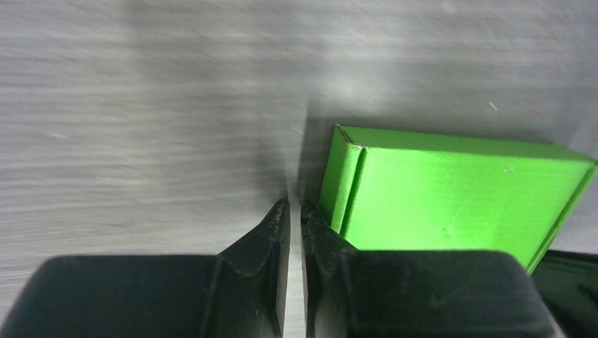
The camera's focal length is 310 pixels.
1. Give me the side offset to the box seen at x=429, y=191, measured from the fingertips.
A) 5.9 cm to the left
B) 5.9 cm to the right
B
